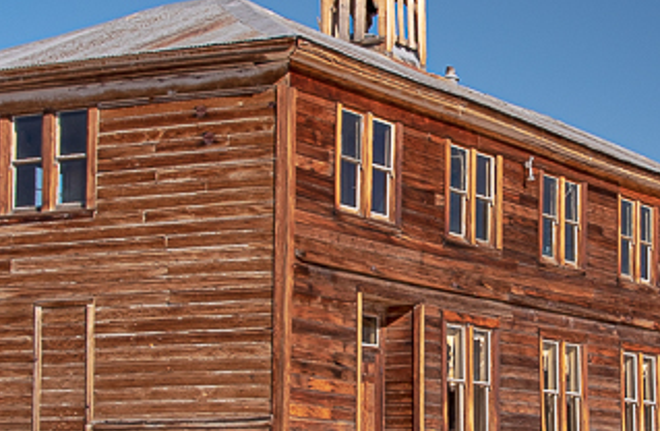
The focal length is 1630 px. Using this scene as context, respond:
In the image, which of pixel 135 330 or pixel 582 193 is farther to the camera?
pixel 582 193

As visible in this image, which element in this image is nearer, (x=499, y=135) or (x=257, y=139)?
(x=257, y=139)

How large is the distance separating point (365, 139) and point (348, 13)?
842 centimetres

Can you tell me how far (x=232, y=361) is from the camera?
19733 millimetres

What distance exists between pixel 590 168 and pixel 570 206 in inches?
39.5

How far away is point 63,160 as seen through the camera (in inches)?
840

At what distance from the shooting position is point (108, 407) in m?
20.4

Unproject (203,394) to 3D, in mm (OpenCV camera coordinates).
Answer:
(-1530, 2173, 19845)

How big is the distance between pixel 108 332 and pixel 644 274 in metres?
12.7

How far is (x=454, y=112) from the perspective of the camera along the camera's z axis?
23.6 m

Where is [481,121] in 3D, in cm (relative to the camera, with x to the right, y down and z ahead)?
(227, -142, 2437)

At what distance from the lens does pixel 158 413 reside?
20041 millimetres

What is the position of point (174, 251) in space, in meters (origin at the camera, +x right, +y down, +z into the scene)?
(-1.93, 0.45, 20.34)

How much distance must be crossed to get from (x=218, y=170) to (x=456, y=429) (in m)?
5.82

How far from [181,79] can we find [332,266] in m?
3.02

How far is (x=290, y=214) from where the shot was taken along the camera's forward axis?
19751 mm

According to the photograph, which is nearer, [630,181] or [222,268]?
[222,268]

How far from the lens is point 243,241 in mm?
19949

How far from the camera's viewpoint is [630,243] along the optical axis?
1151 inches

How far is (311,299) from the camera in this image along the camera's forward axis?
792 inches

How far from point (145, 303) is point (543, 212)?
849cm
